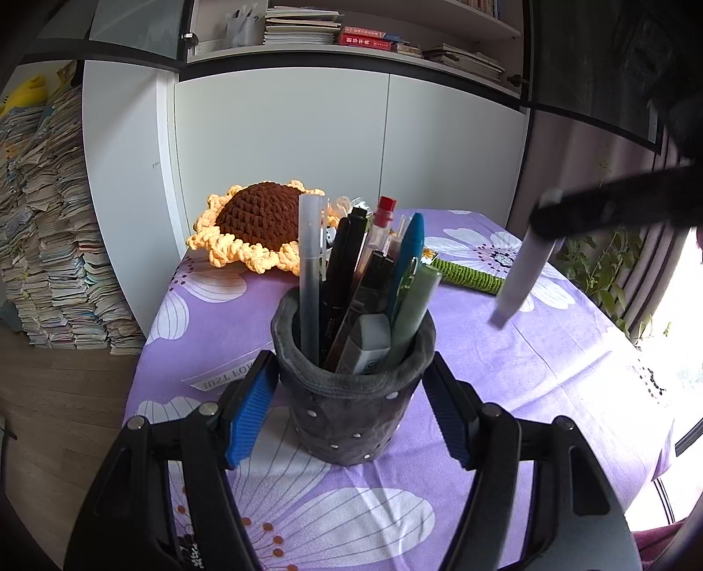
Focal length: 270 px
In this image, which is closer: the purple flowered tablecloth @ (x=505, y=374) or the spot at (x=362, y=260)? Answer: The spot at (x=362, y=260)
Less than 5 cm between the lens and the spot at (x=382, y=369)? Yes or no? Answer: No
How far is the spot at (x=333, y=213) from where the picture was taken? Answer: Approximately 34.2 cm
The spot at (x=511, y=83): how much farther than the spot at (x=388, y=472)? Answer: Approximately 48.5 cm
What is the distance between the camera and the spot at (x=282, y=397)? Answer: Approximately 18.1 cm
